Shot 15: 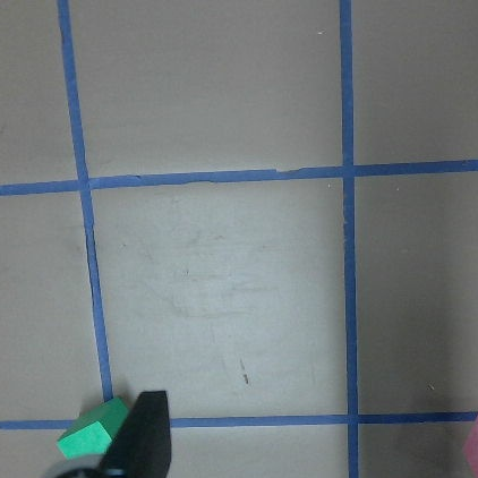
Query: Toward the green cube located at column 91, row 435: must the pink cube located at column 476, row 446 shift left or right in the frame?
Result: left
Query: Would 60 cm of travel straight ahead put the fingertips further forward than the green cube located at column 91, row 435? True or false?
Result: true
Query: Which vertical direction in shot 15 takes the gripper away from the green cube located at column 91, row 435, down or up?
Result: up
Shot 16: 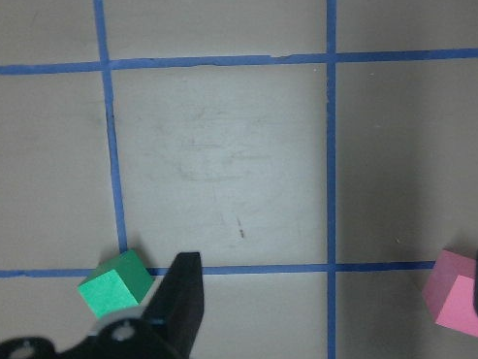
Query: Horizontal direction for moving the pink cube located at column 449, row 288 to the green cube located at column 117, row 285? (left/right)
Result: left
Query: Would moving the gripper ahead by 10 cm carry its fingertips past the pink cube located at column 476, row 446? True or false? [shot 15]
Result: false
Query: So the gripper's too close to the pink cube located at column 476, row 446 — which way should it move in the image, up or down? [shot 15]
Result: up
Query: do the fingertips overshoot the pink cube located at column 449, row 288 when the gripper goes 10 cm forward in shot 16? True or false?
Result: false
